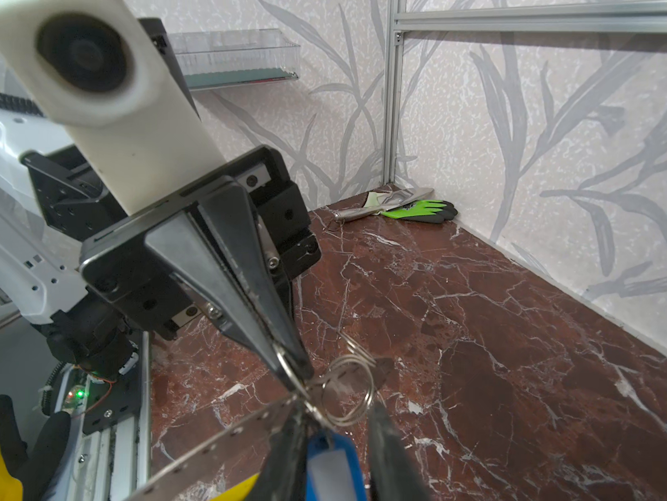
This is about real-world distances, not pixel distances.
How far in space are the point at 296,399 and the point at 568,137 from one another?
0.612 metres

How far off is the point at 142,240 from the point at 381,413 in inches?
4.40

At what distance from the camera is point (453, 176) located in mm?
720

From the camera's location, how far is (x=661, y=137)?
0.387 meters

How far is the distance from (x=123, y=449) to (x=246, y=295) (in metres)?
0.440

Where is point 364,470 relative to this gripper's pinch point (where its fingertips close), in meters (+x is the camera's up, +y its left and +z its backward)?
(-0.198, -0.039, -0.245)

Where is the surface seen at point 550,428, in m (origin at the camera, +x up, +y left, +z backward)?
(-0.214, -0.280, -0.359)

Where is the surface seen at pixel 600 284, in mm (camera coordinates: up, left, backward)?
(-56, -479, -501)

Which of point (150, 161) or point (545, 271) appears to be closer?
point (150, 161)

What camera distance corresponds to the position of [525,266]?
1.915 feet

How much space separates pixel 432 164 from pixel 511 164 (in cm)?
22.1

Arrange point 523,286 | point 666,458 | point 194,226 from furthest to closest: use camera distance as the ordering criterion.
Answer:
point 523,286, point 666,458, point 194,226

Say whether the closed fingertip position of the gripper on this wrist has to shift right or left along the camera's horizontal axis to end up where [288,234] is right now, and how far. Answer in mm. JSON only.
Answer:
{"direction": "left", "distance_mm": 26}

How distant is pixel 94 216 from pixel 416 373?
42.0 cm

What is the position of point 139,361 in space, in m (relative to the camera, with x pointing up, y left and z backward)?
(-0.172, 0.323, -0.468)

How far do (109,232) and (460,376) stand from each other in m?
0.451

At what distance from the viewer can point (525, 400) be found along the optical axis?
386 millimetres

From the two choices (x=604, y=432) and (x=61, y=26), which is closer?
(x=61, y=26)

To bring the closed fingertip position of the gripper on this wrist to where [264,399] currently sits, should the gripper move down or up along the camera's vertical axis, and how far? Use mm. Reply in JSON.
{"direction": "down", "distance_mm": 154}

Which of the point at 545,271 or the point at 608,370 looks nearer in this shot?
the point at 608,370

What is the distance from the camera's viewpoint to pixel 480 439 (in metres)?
0.356

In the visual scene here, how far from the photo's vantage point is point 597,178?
0.462m

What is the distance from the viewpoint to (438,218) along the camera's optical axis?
70.5 centimetres

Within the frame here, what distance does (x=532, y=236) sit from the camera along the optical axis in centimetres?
58.5

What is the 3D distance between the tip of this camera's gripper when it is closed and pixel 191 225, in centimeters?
8.5

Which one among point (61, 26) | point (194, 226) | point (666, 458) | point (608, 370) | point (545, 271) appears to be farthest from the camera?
point (545, 271)

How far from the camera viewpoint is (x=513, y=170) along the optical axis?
22.86 inches
